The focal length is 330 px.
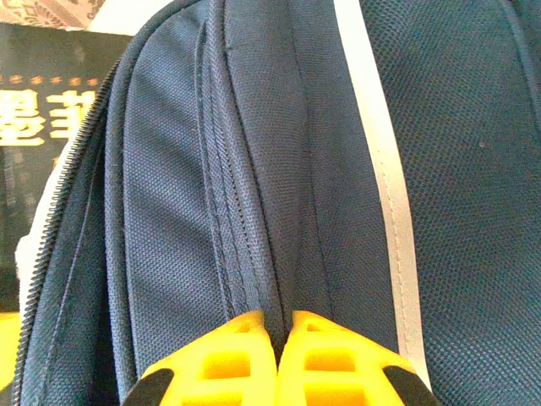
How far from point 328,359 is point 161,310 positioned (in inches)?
2.39

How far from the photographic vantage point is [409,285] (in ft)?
0.369

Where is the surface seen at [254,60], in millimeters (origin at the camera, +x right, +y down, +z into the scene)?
(-6, -45, 105)

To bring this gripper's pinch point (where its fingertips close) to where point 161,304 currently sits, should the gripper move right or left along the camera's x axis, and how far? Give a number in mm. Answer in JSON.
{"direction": "left", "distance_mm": 38}

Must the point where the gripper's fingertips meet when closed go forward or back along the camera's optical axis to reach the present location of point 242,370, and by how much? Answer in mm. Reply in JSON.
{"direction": "back", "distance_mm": 22}

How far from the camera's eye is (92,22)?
1.492ft

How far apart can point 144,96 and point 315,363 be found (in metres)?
0.108

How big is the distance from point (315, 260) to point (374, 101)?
6.4 centimetres

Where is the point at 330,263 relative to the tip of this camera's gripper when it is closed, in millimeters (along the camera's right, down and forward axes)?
(19, -14, 23)

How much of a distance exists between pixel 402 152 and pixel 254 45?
64 mm

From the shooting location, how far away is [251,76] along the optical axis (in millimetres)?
102

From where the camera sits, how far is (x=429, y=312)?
0.365ft

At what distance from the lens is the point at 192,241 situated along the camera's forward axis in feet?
0.370

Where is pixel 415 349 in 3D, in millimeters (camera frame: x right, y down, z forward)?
(48, 49, 110)

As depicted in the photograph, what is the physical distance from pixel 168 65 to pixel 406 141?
0.309 feet

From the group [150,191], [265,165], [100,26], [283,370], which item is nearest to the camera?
[283,370]

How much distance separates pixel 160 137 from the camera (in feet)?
0.397

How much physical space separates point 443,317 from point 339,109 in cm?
8.2

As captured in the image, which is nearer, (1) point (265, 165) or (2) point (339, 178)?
(1) point (265, 165)

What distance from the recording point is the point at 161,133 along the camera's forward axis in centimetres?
12.1

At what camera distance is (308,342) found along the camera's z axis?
0.072m

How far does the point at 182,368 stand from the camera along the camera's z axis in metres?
0.063

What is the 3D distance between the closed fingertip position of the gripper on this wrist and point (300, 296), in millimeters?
17

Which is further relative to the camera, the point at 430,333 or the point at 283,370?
the point at 430,333

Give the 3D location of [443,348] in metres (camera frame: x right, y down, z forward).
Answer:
(0.057, 0.049, 0.109)

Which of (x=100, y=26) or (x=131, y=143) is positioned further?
(x=100, y=26)

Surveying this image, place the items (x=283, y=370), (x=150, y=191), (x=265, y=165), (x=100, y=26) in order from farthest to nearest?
1. (x=100, y=26)
2. (x=150, y=191)
3. (x=265, y=165)
4. (x=283, y=370)
